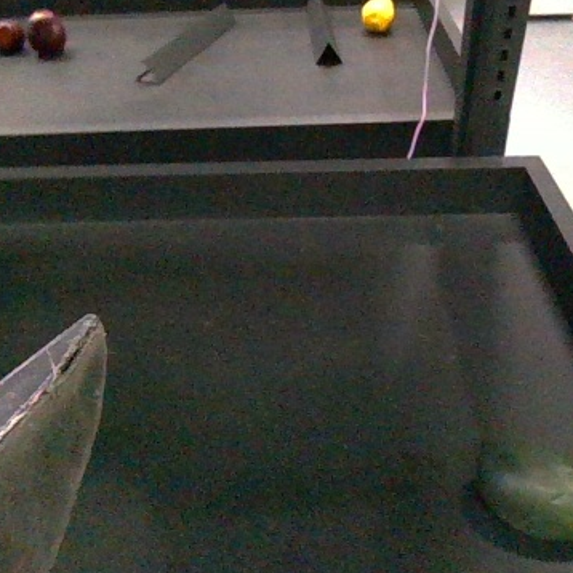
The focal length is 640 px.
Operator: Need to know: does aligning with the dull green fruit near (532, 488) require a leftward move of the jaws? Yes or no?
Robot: No
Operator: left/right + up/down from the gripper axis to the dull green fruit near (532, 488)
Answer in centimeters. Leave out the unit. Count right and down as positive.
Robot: [14.9, 34.1]
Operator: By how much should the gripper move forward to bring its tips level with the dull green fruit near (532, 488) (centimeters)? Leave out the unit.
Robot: 21.7
